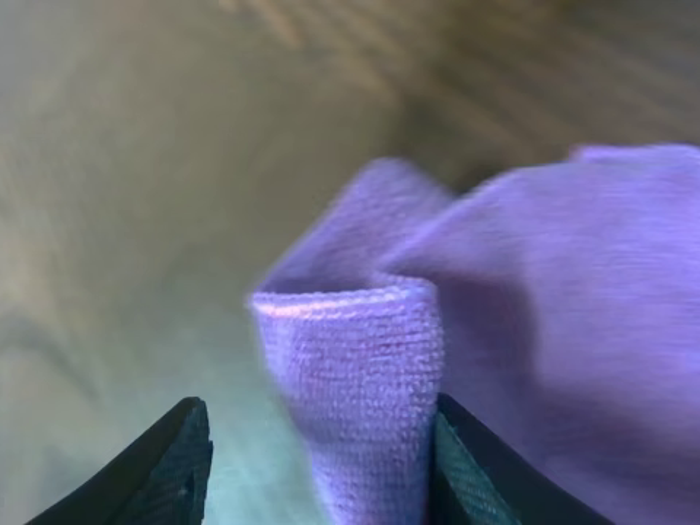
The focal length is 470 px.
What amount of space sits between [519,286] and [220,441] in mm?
119

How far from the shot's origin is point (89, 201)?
0.248 meters

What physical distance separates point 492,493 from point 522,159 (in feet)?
0.453

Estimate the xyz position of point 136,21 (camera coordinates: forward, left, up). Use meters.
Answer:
(0.297, 0.140, 0.159)

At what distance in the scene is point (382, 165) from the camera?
0.193m

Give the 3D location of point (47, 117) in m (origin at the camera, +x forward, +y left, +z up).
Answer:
(0.292, 0.199, 0.095)

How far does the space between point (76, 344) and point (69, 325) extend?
0.013 meters

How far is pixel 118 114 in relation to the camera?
26.7 centimetres

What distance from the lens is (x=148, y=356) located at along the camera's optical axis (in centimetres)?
19.9

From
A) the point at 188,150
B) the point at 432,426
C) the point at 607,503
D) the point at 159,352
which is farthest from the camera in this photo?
the point at 188,150

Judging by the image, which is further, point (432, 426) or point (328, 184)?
point (328, 184)

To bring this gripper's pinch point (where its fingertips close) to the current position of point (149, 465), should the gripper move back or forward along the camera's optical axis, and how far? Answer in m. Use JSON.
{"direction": "back", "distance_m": 0.028}

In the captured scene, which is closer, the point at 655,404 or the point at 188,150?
the point at 655,404

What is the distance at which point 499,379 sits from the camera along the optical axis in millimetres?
149

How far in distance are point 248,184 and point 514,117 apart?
0.374 feet

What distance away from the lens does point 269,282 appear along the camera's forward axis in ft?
0.619

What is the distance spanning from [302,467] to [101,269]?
0.143m

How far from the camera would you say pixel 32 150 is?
28.4 cm

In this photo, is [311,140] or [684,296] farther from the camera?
[311,140]

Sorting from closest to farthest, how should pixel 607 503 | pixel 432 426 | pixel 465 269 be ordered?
1. pixel 432 426
2. pixel 607 503
3. pixel 465 269

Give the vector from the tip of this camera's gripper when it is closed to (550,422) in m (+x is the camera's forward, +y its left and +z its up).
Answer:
(0.046, -0.066, -0.011)

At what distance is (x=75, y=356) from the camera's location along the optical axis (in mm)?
212

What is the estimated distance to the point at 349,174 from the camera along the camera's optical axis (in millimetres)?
198

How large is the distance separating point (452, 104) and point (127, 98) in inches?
7.57

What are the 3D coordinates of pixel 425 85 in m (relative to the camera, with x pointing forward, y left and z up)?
(0.202, -0.031, 0.075)

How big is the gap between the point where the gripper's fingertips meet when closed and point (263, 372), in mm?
88

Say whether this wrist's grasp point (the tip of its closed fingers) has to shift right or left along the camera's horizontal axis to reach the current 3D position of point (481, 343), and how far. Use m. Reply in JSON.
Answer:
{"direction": "right", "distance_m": 0.050}
